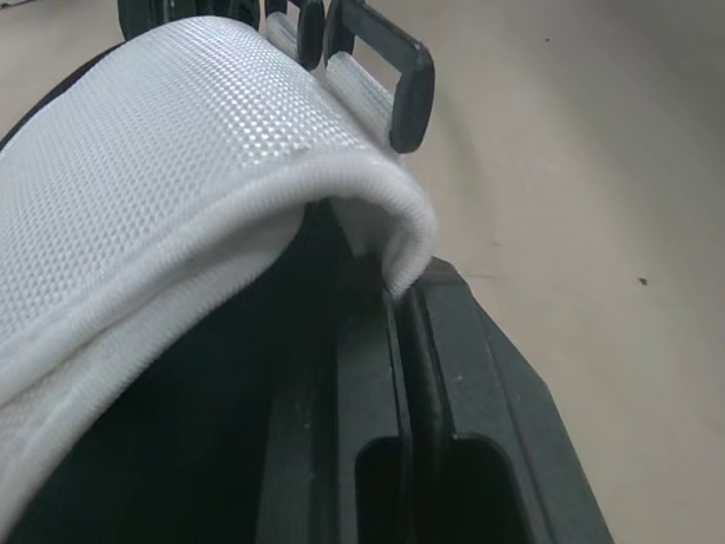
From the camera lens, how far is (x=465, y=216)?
0.460 feet

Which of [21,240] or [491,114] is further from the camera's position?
[491,114]

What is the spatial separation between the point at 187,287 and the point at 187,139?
1.9 centimetres

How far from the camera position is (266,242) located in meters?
0.066

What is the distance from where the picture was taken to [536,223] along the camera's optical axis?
5.37 inches

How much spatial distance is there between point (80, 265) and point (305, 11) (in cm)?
7.7

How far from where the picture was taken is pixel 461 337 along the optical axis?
67 millimetres

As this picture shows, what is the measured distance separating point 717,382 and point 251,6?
5.49 inches

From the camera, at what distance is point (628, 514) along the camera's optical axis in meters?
0.096

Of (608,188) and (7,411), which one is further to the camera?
(608,188)

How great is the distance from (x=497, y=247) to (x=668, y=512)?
0.064 metres

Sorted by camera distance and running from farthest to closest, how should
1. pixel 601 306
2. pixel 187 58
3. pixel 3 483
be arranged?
pixel 601 306
pixel 187 58
pixel 3 483

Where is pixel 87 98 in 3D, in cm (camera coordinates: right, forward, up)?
(-4.6, 8.8, 2.9)

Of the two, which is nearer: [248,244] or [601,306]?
[248,244]

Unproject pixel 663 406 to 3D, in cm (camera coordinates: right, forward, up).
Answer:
(5.7, 10.6, -2.5)

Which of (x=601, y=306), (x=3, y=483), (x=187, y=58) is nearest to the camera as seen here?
(x=3, y=483)

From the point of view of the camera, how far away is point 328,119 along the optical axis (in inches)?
2.79

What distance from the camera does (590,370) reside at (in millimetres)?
112

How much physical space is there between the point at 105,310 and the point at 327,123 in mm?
35

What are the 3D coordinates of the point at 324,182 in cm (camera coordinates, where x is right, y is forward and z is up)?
(-0.4, 6.2, 1.0)

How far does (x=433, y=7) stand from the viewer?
20.1 cm

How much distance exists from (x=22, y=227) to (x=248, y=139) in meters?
0.035

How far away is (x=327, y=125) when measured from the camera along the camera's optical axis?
0.227 ft
